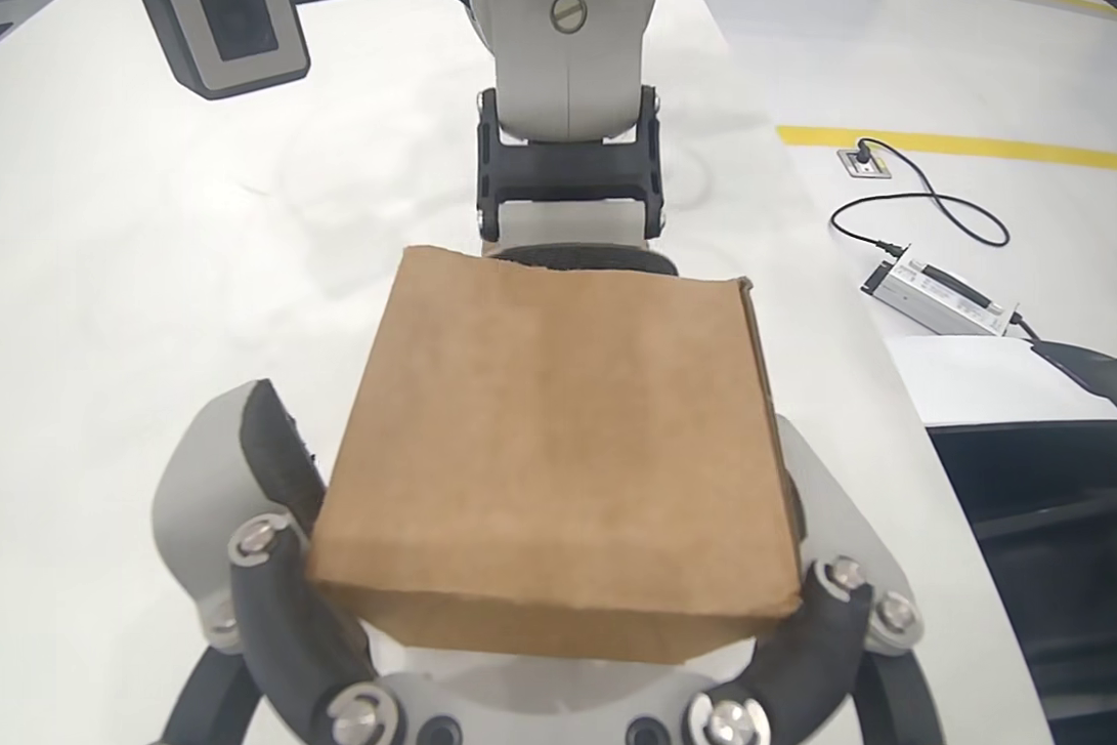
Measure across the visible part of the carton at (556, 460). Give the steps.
True size ~ 8.3 cm
Opposite edges: (343, 439), (787, 483)
Size in pixels = sqrt((787 - 343)**2 + (483 - 439)**2) = 446 px
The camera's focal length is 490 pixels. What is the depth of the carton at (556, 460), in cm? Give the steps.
Depth = focal length * true size / size in pixels = 490 * 8.3 / 446 = 9.1 cm
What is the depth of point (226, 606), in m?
0.082
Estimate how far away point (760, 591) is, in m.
0.080
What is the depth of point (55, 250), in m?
0.220
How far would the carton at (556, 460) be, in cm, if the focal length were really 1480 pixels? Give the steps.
Depth = focal length * true size / size in pixels = 1480 * 8.3 / 446 = 27.5 cm
